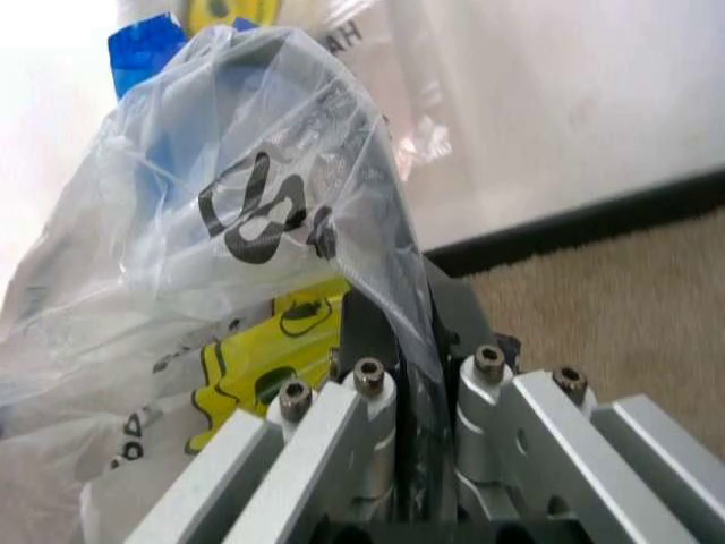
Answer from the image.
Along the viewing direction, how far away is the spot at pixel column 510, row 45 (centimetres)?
37 cm
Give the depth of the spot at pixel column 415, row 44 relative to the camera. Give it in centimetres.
32 cm
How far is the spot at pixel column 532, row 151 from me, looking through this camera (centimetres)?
43 cm
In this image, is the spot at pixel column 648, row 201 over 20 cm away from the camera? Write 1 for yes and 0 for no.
1
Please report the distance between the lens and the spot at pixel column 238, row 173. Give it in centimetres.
12 cm
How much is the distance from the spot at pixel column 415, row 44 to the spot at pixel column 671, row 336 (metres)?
0.36 m
